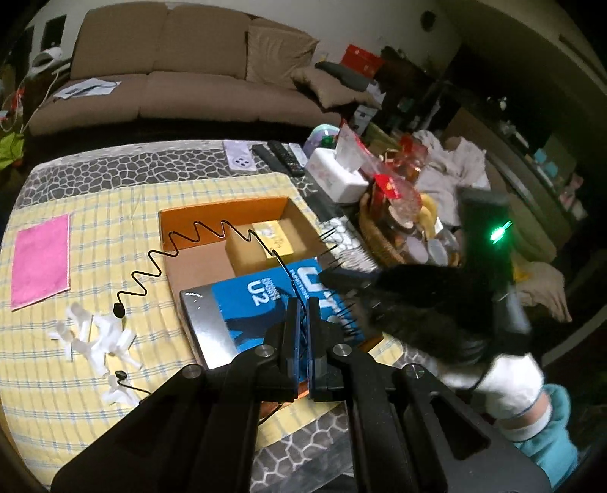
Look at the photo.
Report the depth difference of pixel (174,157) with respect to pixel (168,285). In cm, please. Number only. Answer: 19.3
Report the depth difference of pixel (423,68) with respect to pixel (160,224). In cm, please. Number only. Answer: 170.6
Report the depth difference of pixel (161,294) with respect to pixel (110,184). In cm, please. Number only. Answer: -7.0
